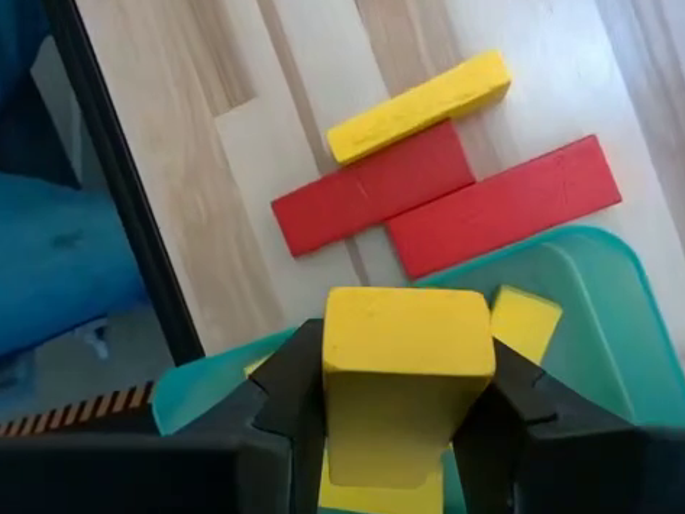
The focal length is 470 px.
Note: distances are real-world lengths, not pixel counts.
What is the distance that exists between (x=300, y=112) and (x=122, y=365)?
4.510ft

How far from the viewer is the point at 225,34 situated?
9.17 inches

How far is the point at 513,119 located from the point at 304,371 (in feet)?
0.55

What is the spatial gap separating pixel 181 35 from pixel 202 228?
100 mm

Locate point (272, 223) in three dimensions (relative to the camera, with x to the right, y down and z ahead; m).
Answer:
(-0.036, -0.017, 0.239)

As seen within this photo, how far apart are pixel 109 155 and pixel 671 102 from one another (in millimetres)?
270

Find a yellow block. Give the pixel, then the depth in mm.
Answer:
[409,387], 75 mm

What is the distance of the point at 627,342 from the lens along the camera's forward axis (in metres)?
0.20

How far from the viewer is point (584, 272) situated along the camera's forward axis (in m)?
0.20

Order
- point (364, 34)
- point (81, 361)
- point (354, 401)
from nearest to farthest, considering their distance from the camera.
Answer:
point (354, 401) < point (364, 34) < point (81, 361)

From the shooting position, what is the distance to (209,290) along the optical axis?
25.3 cm

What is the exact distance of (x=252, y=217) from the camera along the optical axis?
241 millimetres

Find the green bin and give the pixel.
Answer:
[611, 310]

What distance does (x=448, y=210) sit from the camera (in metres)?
0.20

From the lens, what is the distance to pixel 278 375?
7.5cm

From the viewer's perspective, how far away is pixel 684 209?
0.19m

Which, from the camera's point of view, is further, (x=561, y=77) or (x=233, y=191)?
(x=233, y=191)

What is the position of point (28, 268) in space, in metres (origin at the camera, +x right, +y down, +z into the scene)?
(-0.403, 0.015, 0.584)

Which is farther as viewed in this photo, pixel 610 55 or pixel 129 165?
pixel 129 165
